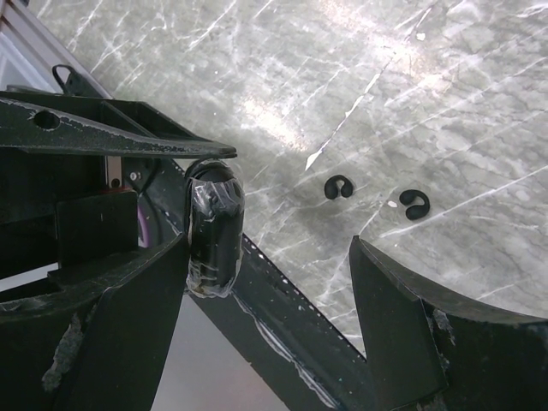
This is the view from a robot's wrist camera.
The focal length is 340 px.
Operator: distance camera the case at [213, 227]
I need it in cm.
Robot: Seen from the camera, the case at [213, 227] lies at a depth of 14.3 centimeters.
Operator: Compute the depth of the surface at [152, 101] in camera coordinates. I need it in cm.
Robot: Measured from the camera, the surface at [152, 101] is 41.6 centimeters away.
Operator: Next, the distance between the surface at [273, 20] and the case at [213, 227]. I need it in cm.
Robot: The actual distance between the surface at [273, 20] and the case at [213, 227] is close to 27.1 centimeters.
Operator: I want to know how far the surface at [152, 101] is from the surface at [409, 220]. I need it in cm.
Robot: A straight line from the surface at [152, 101] to the surface at [409, 220] would be 33.0 centimeters long.
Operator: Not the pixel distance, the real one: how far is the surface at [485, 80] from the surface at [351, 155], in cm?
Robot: The vector from the surface at [485, 80] to the surface at [351, 155] has a length of 12.1 centimeters.
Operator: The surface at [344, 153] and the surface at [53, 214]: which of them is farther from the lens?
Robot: From the camera's viewpoint, the farther of the surface at [344, 153] and the surface at [53, 214] is the surface at [344, 153].
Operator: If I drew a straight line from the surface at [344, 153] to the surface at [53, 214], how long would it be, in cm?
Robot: The distance of the surface at [344, 153] from the surface at [53, 214] is about 23.5 centimeters.
